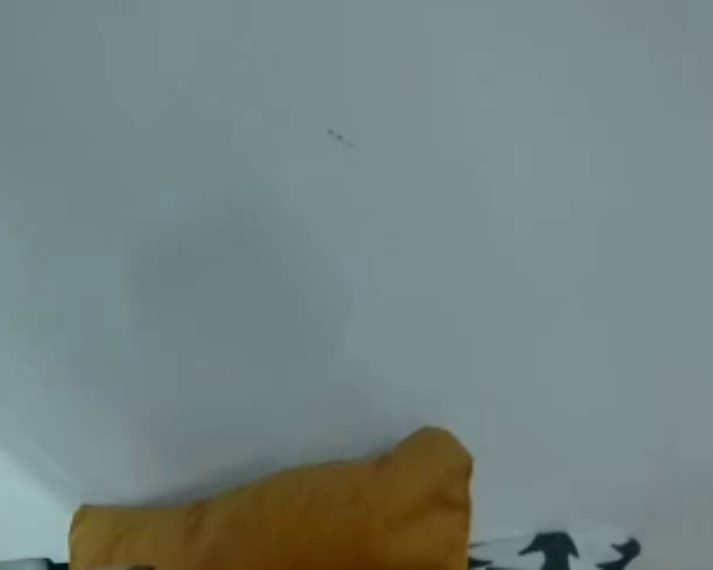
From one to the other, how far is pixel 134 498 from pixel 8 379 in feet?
0.447

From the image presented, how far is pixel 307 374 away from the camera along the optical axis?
6.03 inches

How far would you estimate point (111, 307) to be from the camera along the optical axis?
0.149m

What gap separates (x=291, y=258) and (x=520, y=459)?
0.145 metres

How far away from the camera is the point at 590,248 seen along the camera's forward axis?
4.85 inches

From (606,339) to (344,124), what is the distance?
0.418ft

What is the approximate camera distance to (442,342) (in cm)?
14.2

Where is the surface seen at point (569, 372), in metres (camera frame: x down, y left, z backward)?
(0.032, -0.092, -0.139)

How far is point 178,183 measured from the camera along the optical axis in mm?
128

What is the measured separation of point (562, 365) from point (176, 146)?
0.567 feet

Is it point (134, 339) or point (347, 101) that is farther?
point (134, 339)

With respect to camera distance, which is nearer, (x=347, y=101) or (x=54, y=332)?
(x=347, y=101)

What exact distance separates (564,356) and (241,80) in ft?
0.513

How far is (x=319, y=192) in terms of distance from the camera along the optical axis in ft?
0.415

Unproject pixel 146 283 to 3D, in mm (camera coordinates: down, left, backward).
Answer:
(-5, 92, -144)

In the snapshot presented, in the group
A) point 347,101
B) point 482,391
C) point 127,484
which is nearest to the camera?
point 347,101

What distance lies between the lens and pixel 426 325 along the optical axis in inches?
5.52

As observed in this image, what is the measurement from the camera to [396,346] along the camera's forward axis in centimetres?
14.4

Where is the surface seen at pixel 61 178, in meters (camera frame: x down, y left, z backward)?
(-0.055, 0.123, -0.129)

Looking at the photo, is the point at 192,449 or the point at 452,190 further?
the point at 192,449

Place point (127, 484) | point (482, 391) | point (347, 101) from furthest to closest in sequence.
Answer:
point (127, 484) → point (482, 391) → point (347, 101)

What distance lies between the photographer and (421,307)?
0.451 ft
